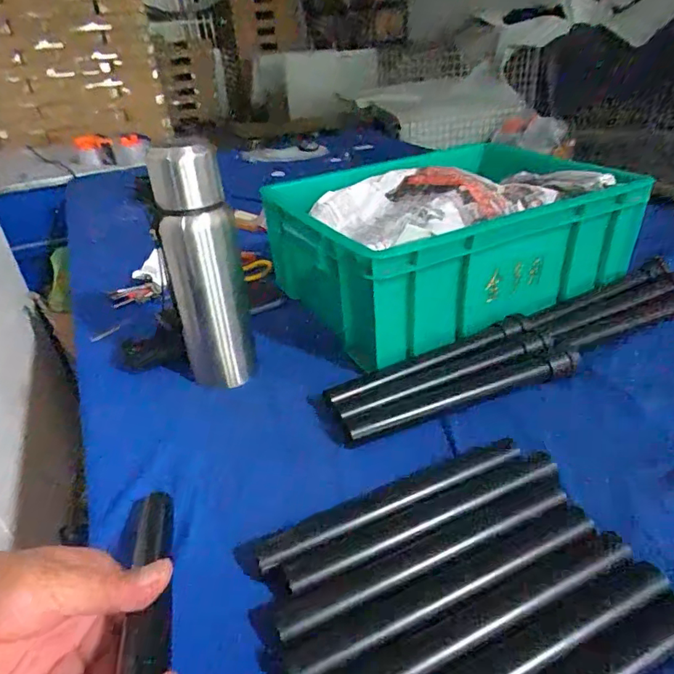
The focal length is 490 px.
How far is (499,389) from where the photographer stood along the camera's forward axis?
0.470m

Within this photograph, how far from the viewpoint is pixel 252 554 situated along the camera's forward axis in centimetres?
34.5

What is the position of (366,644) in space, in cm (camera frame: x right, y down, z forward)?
(1.7, 17.7, 28.2)

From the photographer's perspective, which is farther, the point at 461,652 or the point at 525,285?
the point at 525,285

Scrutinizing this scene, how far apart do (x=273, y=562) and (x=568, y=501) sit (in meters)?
0.213

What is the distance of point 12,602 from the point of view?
25.2cm

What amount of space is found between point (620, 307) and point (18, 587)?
617mm

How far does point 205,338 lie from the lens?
1.675ft

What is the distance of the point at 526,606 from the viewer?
0.293 metres

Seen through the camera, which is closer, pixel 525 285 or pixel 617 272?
pixel 525 285

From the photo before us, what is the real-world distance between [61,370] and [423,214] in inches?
45.20

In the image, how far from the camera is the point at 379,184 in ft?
2.246

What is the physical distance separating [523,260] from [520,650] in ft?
1.265

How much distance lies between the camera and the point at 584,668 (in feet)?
0.861

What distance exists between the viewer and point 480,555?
324mm

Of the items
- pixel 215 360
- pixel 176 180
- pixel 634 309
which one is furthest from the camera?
pixel 634 309

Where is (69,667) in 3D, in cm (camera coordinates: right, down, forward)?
(-15.0, 18.6, 27.6)

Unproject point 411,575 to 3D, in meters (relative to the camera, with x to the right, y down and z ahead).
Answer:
(0.048, 0.153, 0.317)

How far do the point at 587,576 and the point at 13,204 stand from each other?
172.9 centimetres

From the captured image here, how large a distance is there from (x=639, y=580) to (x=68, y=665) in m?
0.338

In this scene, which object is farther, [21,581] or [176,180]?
[176,180]

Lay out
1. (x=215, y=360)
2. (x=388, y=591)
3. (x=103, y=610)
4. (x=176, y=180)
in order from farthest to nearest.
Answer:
(x=215, y=360) > (x=176, y=180) > (x=388, y=591) > (x=103, y=610)

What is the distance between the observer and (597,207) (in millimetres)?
552
